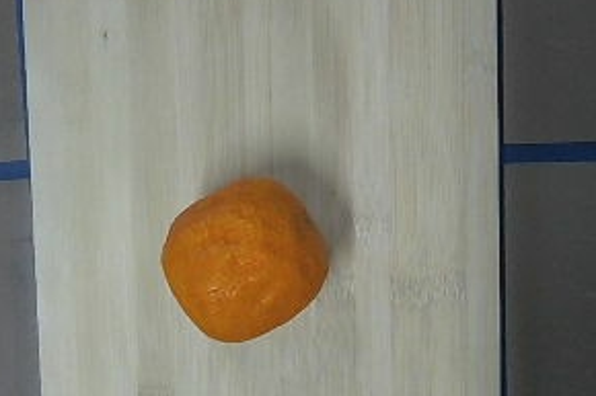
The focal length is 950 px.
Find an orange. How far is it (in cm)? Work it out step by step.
Pixel: (247, 261)
Opposite edges: (180, 302), (311, 215)
Size in the image = sqrt((311 - 180)**2 + (302 - 215)**2) = 157 px
Actual size ~ 7.3 cm
Depth = focal length * actual size / size in the image = 950 * 7.3 / 157 = 44.2 cm
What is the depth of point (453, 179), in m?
0.48
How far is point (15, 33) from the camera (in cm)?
50.4
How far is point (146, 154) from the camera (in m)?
0.49
